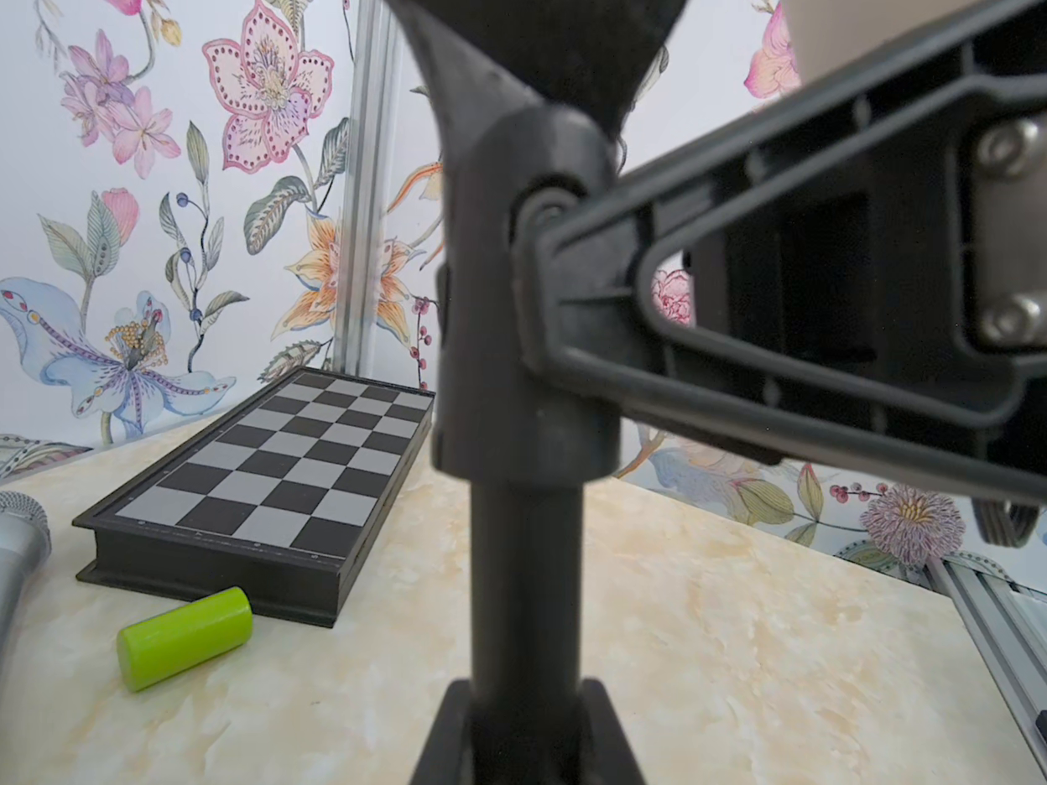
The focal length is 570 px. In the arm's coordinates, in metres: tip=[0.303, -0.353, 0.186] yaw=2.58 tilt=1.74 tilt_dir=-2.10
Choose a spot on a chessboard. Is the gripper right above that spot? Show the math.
Chessboard: at (290, 480)
Where the gripper would land: below the picture
Gap right in the picture ≈ -0.153 m
Gap up in the picture ≈ 0.304 m
Picture right, in the arm's axes = (cos(yaw), sin(yaw)) = (cos(2.58), sin(2.58)) = (-0.846, 0.533)
Picture up, in the arm's axes = (-sin(yaw), cos(yaw)) = (-0.533, -0.846)
Move = gap right × picture right + gap up × picture up = -0.153 × (-0.846, 0.533) + 0.304 × (-0.533, -0.846) = (-0.033, -0.339) m
Target = tip + move = (0.303, -0.353) + (-0.033, -0.339) = (0.270, -0.692) m
Length of the move = √((-0.033)² + (-0.339)²) = 0.341 m
Lined up (within 0.02 m)? 0.341 ≥ 0.02, so no
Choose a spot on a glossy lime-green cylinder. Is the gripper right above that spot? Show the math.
Glossy lime-green cylinder: at (184, 635)
Where the gripper would land: below the picture
Gap right in the picture ≈ -0.153 m
Gap up in the picture ≈ 0.167 m
Picture right, in the arm's axes = (cos(yaw), sin(yaw)) = (cos(2.58), sin(2.58)) = (-0.846, 0.533)
Picture up, in the arm's axes = (-sin(yaw), cos(yaw)) = (-0.533, -0.846)
Move = gap right × picture right + gap up × picture up = -0.153 × (-0.846, 0.533) + 0.167 × (-0.533, -0.846) = (0.040, -0.223) m
Target = tip + move = (0.303, -0.353) + (0.040, -0.223) = (0.343, -0.576) m
Length of the move = √(0.040² + (-0.223)²) = 0.227 m
Lined up (within 0.02 m)? 0.227 ≥ 0.02, so no
